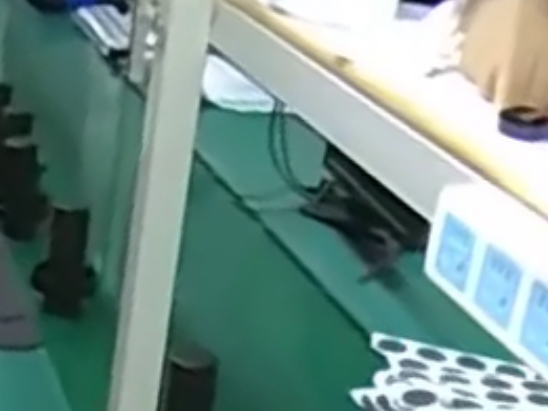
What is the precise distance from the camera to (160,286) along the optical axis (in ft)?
3.728

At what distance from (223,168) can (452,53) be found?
66.54 inches

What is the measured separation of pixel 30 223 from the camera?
202.4 centimetres

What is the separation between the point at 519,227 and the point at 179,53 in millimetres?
520

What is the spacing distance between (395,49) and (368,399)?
94.8 cm

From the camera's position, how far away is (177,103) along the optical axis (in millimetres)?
1078

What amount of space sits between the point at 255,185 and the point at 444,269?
1.808 m

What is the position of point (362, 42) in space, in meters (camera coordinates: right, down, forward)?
(0.057, -0.107, 0.838)

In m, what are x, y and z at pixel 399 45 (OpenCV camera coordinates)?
(0.081, -0.104, 0.831)

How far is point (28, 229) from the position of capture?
6.618 ft

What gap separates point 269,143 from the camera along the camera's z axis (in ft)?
7.923

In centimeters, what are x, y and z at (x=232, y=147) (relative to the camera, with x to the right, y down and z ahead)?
(-8.4, -11.4, 249.1)

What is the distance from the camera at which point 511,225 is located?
1.988 feet

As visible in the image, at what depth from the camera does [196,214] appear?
2.549 m

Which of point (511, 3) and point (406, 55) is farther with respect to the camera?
point (406, 55)

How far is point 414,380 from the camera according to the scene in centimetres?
173.5

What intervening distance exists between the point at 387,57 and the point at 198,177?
68.21 inches

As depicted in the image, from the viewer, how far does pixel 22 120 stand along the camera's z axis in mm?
2227

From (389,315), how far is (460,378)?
282mm
